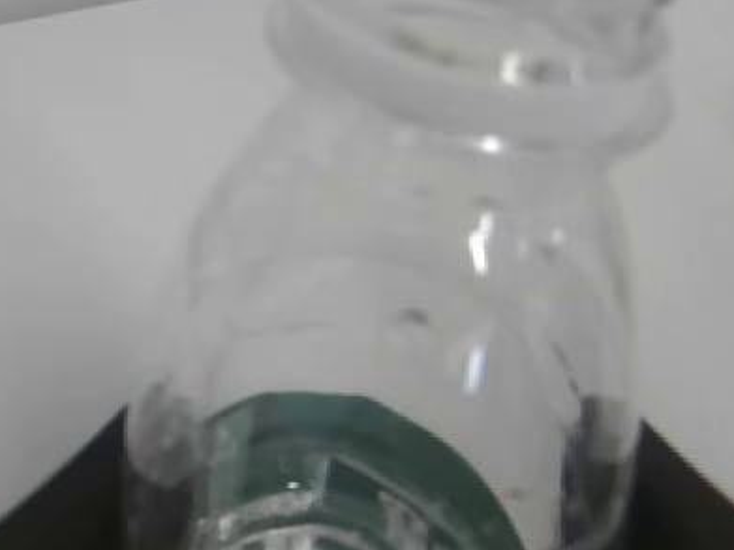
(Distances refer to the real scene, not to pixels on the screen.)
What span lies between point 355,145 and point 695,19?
19.9cm

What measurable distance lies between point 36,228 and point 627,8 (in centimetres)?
28.3

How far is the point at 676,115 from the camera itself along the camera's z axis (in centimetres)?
37.3

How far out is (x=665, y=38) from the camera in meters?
0.408

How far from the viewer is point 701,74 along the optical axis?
396mm

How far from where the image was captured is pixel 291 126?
13.07 inches

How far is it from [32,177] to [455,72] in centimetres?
16.4

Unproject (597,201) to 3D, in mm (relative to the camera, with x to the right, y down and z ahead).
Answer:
(83, -26, 330)

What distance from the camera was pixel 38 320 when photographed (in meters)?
0.261

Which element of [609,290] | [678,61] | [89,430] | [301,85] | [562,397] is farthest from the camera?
[678,61]

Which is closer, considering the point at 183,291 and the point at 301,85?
the point at 183,291

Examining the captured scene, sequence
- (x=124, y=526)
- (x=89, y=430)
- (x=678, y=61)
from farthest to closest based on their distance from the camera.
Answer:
1. (x=678, y=61)
2. (x=89, y=430)
3. (x=124, y=526)

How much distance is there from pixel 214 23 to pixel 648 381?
21.5 cm

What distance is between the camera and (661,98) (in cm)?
37.6

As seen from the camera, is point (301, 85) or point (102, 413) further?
point (301, 85)

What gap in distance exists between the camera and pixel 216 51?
1.162 ft

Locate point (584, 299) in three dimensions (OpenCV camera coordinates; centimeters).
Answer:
(7.0, 0.8, 29.9)

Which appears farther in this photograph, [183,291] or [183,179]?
[183,179]

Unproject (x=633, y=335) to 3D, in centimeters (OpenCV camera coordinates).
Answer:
(8.3, 1.8, 29.2)

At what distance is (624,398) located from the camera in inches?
10.73

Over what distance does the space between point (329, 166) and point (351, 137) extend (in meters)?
0.018

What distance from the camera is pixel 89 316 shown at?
0.867 feet

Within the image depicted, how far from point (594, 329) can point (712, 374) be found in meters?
0.037
